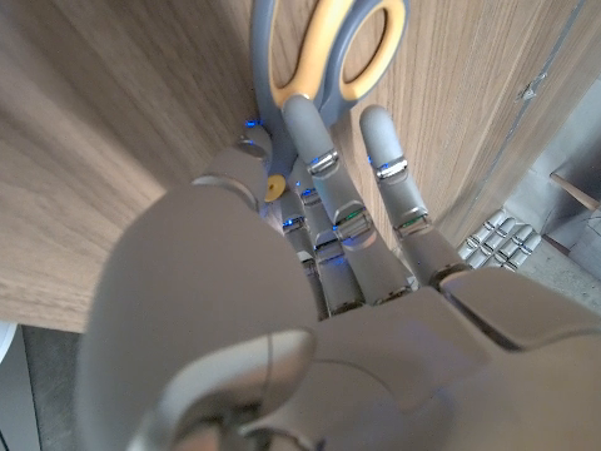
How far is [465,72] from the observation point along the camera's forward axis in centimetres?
16.0

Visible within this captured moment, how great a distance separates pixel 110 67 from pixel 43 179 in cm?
3.8

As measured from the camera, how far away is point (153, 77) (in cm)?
8.4

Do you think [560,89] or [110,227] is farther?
[560,89]

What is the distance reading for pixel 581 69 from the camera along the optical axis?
24.3 centimetres

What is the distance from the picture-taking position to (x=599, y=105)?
1.123 ft

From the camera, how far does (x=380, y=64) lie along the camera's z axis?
116 millimetres

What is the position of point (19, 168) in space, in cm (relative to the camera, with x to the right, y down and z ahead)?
(-7.9, -1.5, 8.1)

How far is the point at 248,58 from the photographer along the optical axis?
0.095m

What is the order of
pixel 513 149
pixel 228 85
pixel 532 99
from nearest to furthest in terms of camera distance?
pixel 228 85 → pixel 532 99 → pixel 513 149

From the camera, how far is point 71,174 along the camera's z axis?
0.089 meters

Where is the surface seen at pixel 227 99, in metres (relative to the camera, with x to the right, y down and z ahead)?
(-0.025, -0.040, 0.099)

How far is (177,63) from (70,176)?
4.6cm

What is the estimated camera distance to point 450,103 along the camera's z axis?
17.1cm

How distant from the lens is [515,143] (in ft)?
0.892

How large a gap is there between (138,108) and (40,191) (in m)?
0.038

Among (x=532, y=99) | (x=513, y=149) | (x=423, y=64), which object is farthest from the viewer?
(x=513, y=149)

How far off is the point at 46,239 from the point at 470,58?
20.9cm

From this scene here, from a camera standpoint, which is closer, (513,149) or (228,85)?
(228,85)

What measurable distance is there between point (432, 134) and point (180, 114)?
0.512 ft

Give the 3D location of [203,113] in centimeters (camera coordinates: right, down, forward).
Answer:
(-3.3, -3.5, 9.8)

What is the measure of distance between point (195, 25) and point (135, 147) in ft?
0.129
